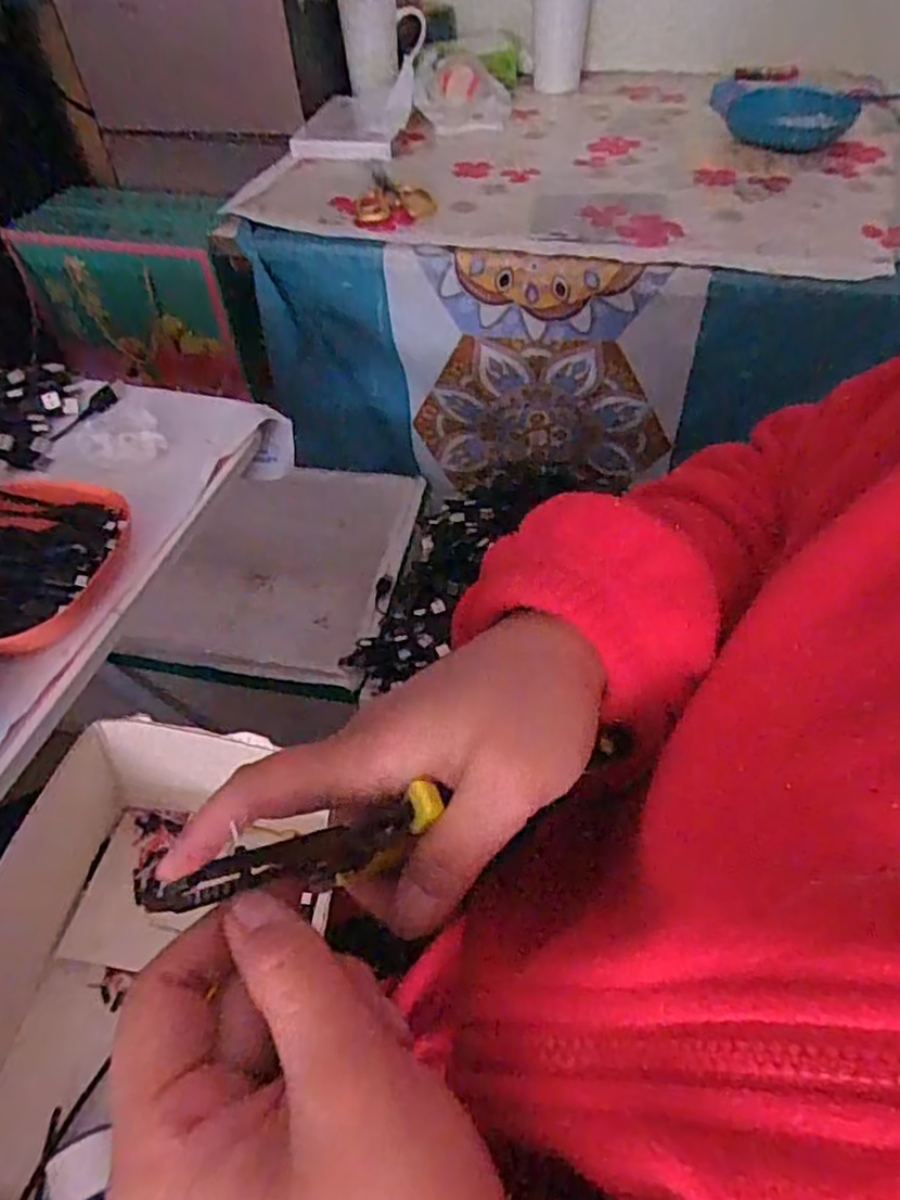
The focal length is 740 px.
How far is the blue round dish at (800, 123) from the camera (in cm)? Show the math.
Edge pixels: (723, 110), (856, 120)
Real span ≈ 15.8 cm
Span in pixels = sqrt((856 - 723)^2 + (120 - 110)^2) = 133 px
Depth = focal length * real span / span in pixels = 740 * 15.8 / 133 = 87.9 cm
